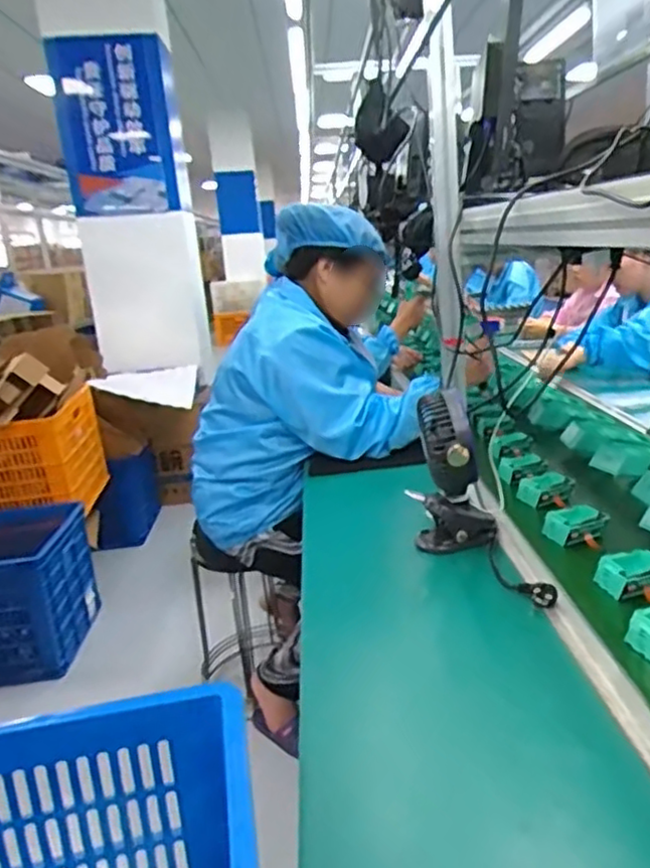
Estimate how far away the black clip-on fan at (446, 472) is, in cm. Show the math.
Edge pixels: (425, 395), (462, 550)
True size ≈ 23.9 cm
Apparent size = √((462 - 425)² + (550 - 395)²) = 159 px
Focal length ≈ 680 px
Depth = focal length × true size / apparent size = 680 × 23.9 / 159 = 102.2 cm
